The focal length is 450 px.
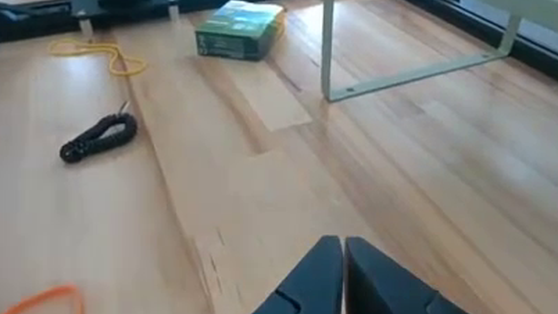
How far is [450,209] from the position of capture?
301 mm

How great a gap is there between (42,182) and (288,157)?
0.184 m

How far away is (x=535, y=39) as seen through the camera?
1.536ft

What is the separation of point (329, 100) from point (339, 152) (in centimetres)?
7.8

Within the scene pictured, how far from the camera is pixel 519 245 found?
27.3 cm

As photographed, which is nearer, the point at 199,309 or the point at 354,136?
the point at 199,309

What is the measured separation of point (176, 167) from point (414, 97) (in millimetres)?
228

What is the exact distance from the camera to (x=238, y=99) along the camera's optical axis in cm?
43.1

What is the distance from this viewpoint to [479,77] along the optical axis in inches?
17.80

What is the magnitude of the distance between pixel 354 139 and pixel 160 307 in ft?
0.664

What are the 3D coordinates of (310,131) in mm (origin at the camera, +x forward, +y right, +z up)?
(384, 27, 21)

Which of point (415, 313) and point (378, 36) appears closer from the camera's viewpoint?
point (415, 313)

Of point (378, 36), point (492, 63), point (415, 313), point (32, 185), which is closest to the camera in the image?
point (415, 313)

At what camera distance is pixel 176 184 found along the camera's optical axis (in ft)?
1.100

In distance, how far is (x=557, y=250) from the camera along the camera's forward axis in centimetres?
26.8

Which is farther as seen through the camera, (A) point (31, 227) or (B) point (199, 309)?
(A) point (31, 227)

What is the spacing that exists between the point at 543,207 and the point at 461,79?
18.7 cm

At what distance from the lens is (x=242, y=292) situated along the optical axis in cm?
25.5

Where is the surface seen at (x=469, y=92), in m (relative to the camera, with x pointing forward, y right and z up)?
(0.427, 0.185, 0.062)

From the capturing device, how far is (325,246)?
9.5 cm

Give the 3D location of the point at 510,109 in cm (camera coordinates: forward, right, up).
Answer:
(40.2, 21.2, 4.4)

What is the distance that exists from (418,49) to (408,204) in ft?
0.862

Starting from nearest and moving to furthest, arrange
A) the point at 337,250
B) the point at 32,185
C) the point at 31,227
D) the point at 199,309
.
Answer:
1. the point at 337,250
2. the point at 199,309
3. the point at 31,227
4. the point at 32,185
